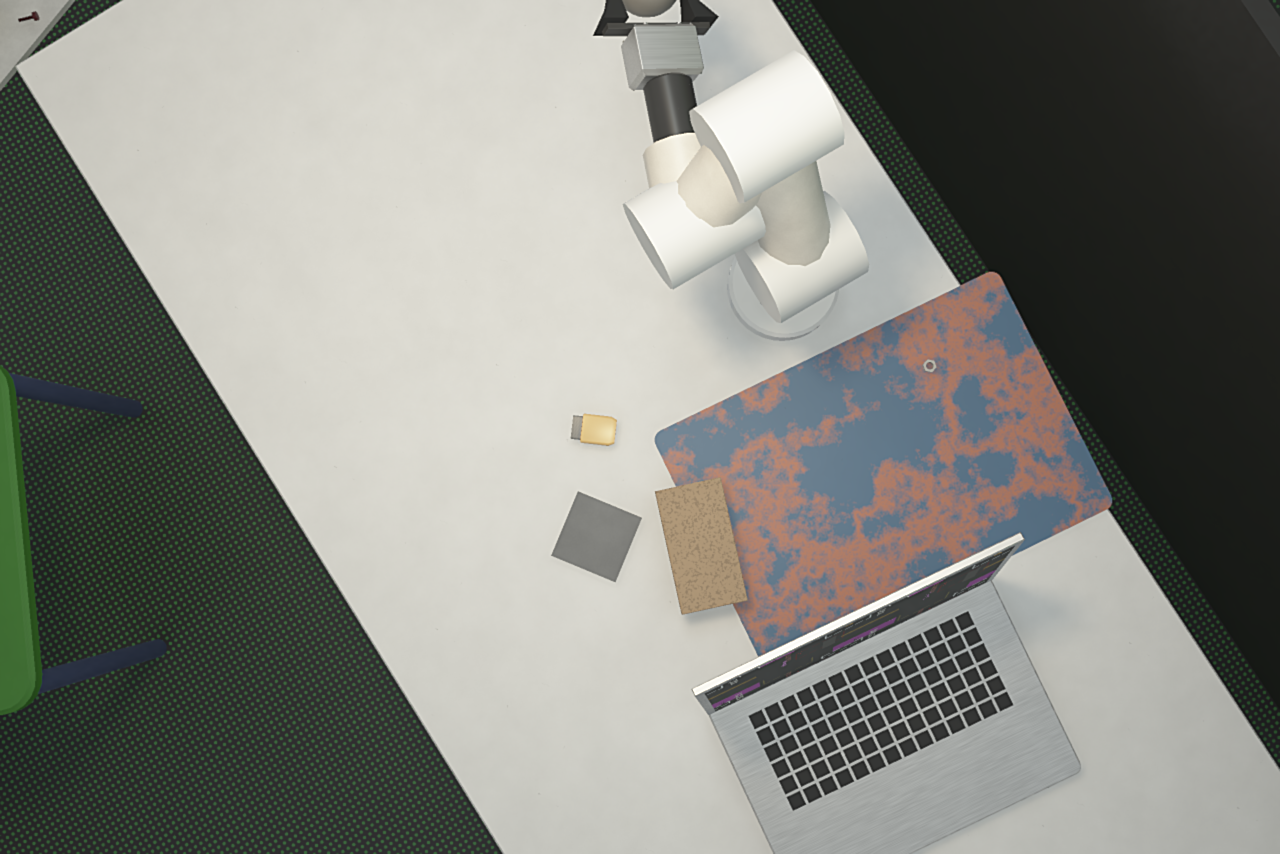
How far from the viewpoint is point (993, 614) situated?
140.4cm

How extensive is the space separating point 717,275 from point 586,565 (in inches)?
13.80

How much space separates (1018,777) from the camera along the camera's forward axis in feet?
4.57

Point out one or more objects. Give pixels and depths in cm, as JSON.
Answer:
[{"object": "plug", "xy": [594, 429], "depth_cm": 141.7}, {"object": "box", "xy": [701, 546], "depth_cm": 138.8}]

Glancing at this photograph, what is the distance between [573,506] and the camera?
4.656 ft

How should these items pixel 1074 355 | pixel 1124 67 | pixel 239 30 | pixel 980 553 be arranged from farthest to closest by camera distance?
pixel 1074 355 > pixel 239 30 > pixel 1124 67 > pixel 980 553

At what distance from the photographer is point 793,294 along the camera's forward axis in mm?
1231

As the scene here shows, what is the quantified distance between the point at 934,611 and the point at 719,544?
245 mm

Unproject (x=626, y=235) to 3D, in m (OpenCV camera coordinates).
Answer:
(-0.015, -0.212, 1.443)

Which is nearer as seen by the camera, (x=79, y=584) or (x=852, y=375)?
(x=852, y=375)

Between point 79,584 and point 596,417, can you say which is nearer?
point 596,417

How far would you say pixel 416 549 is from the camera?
1.42 m

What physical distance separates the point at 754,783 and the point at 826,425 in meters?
0.39

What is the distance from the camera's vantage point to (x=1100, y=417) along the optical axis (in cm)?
200.9

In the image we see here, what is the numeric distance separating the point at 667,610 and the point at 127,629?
3.453ft

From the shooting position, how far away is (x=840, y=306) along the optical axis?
1437 mm

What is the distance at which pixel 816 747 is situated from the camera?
139.4 centimetres

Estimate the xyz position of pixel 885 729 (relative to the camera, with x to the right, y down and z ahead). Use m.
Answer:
(0.264, 0.325, 1.396)
